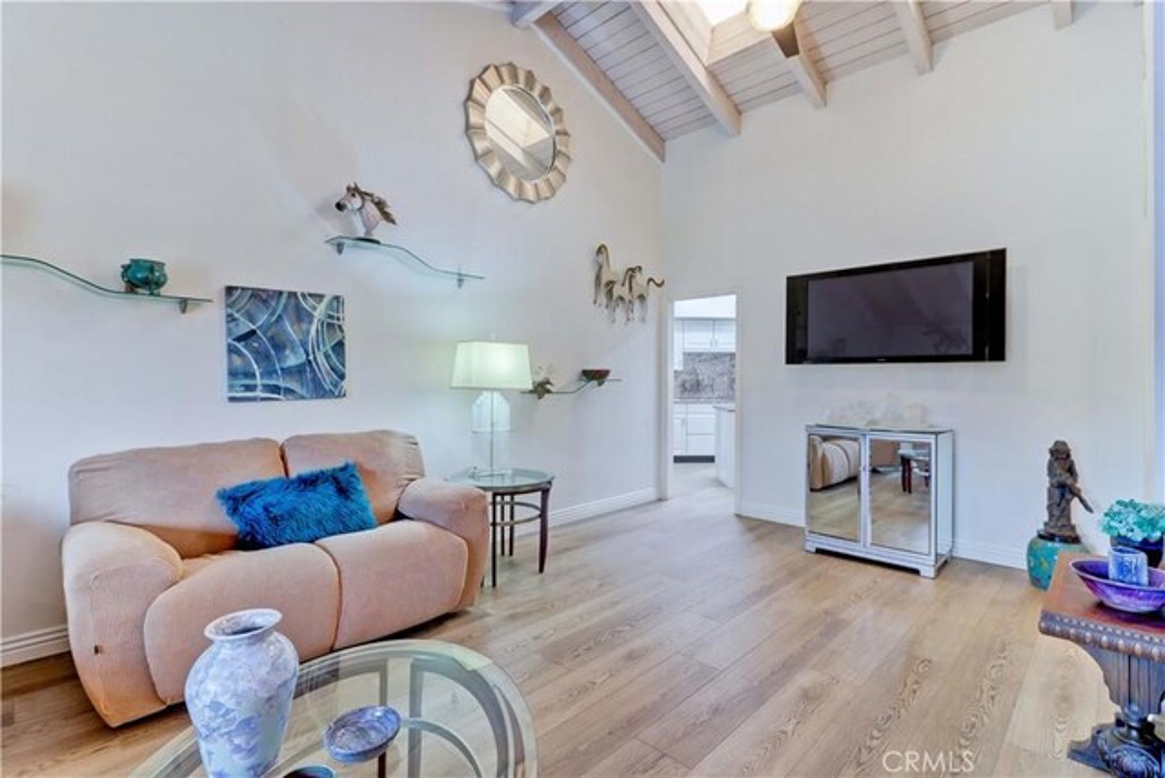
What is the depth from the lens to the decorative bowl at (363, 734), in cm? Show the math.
Opposite edges: (324, 733), (399, 733)
Real size parallel to the image plane ≈ 15.7 cm
Size in the image = 399 − 324 = 75 px
Focal length ≈ 560 px
Distance = focal length × real size ÷ size in the image = 560 × 15.7 ÷ 75 = 117.2 cm
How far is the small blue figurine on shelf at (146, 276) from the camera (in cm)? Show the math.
Opposite edges: (120, 276), (167, 276)
Real size parallel to the image plane ≈ 20.4 cm
Size in the image = 167 − 120 = 47 px
Distance = focal length × real size ÷ size in the image = 560 × 20.4 ÷ 47 = 243.1 cm
